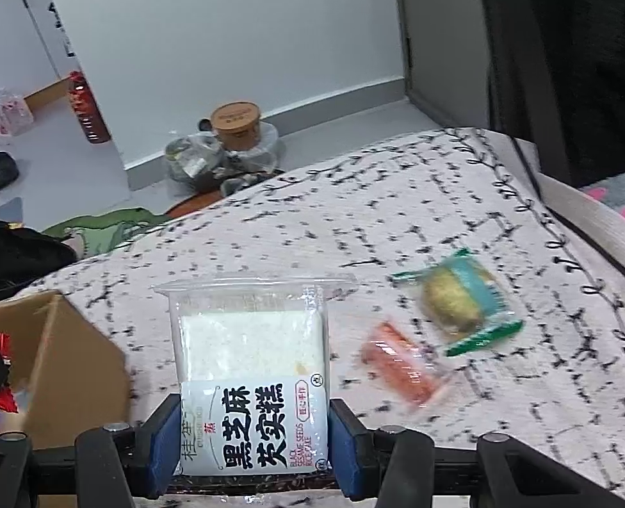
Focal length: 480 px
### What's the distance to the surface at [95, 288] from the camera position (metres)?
~0.388 metres.

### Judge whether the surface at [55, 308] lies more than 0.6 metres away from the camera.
No.

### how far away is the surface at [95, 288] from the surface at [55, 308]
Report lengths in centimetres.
~15.0 centimetres.

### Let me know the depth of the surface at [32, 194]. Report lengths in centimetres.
~147.0 centimetres.

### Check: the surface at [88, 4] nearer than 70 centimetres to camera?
No.

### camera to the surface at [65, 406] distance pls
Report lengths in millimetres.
~224 millimetres.

